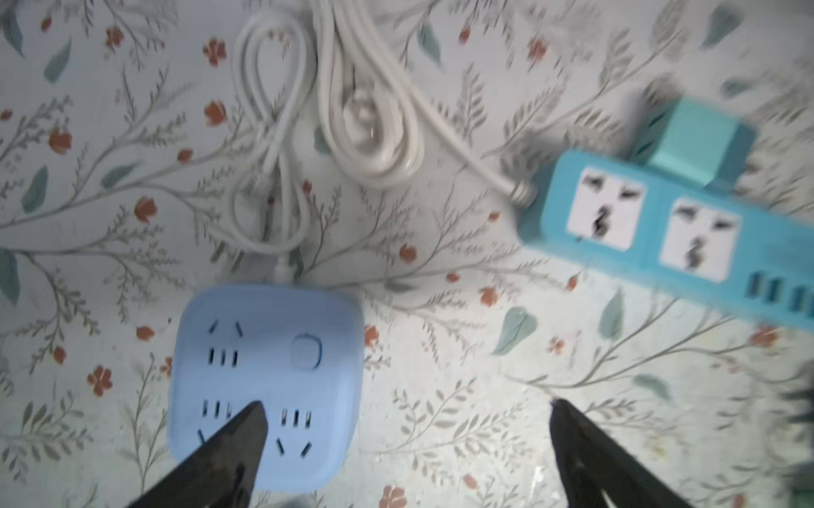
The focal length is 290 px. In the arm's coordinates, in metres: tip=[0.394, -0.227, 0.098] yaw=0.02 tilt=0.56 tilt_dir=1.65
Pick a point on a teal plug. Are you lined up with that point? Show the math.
Teal plug: pixel (693, 143)
Spot straight below the gripper: (409, 355)
Error right in the picture: about 0.154 m
Error up in the picture: about 0.111 m
Picture right, in the arm's axes = (cos(yaw), sin(yaw)) = (cos(0.02), sin(0.02)) = (1.000, 0.020)
Picture up, in the arm's axes = (-sin(yaw), cos(yaw)) = (-0.020, 1.000)
Move = error right * picture right + error up * picture up = 0.154 * (1.000, 0.020) + 0.111 * (-0.020, 1.000) = (0.152, 0.114) m
Target = tip + move = (0.394, -0.227) + (0.152, 0.114) = (0.546, -0.113) m
Length of the move = sqrt(0.152^2 + 0.114^2) = 0.190 m
Lined up (within 0.02 m)? 0.190 >= 0.02, so no
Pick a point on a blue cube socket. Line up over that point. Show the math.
Blue cube socket: pixel (662, 233)
Spot straight below the gripper: (409, 355)
Error right in the picture: about 0.133 m
Error up in the picture: about 0.065 m
Picture right, in the arm's axes = (cos(yaw), sin(yaw)) = (cos(0.02), sin(0.02)) = (1.000, 0.020)
Picture up, in the arm's axes = (-sin(yaw), cos(yaw)) = (-0.020, 1.000)
Move = error right * picture right + error up * picture up = 0.133 * (1.000, 0.020) + 0.065 * (-0.020, 1.000) = (0.132, 0.068) m
Target = tip + move = (0.394, -0.227) + (0.132, 0.068) = (0.526, -0.159) m
Length of the move = sqrt(0.132^2 + 0.068^2) = 0.148 m
Already lined up (within 0.02 m)? 0.148 >= 0.02, so no
